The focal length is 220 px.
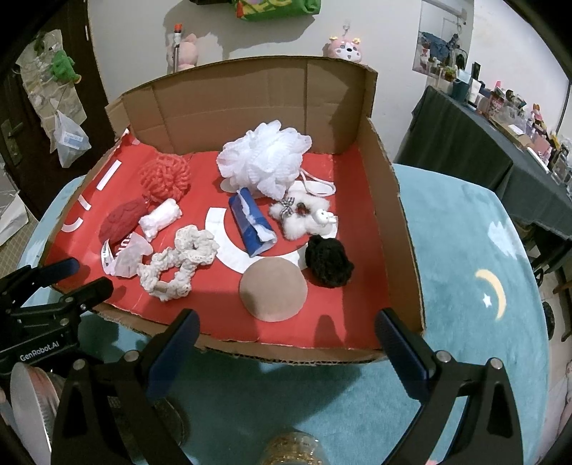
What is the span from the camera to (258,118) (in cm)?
24.8

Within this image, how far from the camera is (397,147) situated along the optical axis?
1017 mm

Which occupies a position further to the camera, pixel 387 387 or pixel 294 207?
pixel 294 207

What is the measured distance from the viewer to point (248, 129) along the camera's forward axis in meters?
0.263

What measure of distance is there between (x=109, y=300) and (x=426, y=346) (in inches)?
9.46

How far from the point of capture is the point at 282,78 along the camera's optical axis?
0.200 m

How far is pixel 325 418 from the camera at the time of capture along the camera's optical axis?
0.399 ft

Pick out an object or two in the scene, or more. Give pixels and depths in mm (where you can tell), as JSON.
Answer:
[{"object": "teal cloth-covered table", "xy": [464, 286], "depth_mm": 173}, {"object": "white fluffy scrunchie", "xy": [304, 214], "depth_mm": 205}, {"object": "cluttered dark table", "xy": [482, 142]}, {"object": "tan sponge", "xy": [273, 290], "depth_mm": 164}, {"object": "pouf", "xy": [264, 157], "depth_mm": 192}]

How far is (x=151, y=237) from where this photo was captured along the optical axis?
0.647 feet

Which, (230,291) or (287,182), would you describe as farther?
(287,182)

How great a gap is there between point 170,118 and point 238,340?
0.304m

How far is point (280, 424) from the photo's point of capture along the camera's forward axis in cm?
12.0

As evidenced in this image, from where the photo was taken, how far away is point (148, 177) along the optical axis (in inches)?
7.81

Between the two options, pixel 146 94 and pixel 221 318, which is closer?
pixel 221 318

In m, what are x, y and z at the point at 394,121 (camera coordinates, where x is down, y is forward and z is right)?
(-0.649, 0.889, 0.554)

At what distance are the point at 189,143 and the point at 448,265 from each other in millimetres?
380

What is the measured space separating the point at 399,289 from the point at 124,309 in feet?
0.718

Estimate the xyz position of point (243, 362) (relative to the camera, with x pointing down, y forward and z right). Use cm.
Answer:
(8.6, 14.7, -3.3)
